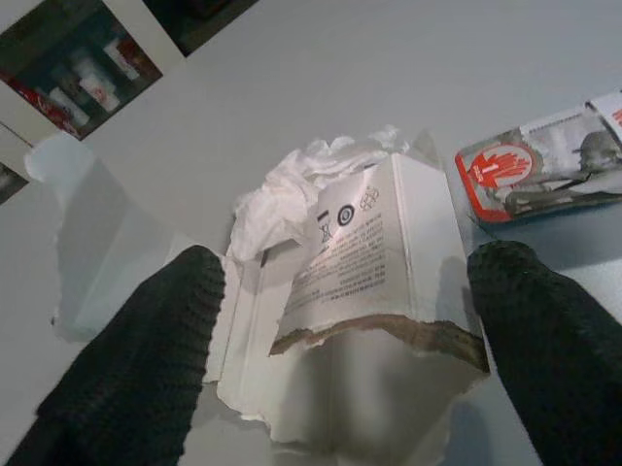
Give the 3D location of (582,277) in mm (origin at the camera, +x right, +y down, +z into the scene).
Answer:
(94, 14, 139)

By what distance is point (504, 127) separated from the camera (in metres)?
0.198

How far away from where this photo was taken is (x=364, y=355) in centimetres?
16.0

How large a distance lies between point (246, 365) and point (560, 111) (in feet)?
0.624

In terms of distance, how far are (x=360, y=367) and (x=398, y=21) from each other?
27.5 centimetres

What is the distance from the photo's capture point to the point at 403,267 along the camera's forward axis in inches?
4.29

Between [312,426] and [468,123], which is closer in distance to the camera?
[312,426]

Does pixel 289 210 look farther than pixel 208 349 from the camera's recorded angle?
Yes

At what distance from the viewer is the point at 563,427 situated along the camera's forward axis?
2.52 inches

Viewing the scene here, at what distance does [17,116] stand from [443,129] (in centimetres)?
91.9

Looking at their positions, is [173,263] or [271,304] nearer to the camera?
[173,263]

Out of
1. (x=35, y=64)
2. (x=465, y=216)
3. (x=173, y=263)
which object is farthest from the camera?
(x=35, y=64)

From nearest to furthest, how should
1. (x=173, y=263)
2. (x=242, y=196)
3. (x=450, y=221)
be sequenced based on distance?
(x=173, y=263)
(x=450, y=221)
(x=242, y=196)

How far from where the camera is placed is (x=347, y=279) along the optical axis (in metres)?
0.125

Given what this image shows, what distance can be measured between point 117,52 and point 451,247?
1001mm

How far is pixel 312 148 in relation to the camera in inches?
9.00

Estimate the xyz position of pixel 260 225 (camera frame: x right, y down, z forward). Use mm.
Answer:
(-30, -6, 212)

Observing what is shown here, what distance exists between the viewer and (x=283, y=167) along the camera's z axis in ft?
0.744

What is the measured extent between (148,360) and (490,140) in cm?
18.8

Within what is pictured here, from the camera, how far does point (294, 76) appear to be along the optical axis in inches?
13.43

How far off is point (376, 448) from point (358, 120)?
191 millimetres

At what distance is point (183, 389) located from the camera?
0.243 ft

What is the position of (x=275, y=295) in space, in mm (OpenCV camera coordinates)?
(-21, 30, 201)
